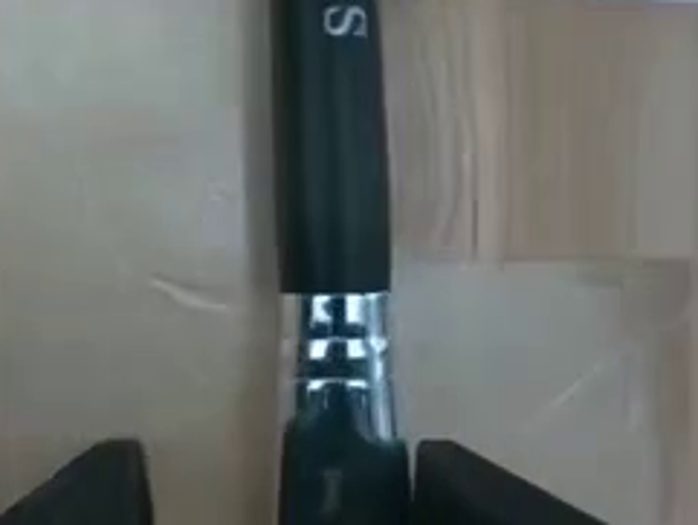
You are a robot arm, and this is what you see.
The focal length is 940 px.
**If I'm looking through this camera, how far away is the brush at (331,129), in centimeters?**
I'd estimate 9.4cm.

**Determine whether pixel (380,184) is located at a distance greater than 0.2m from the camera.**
No.

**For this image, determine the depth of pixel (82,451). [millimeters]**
Pixel (82,451) sits about 90mm away.

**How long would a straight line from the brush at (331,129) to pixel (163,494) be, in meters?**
Around 0.040m, point to point.

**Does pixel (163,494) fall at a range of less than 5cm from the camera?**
No.

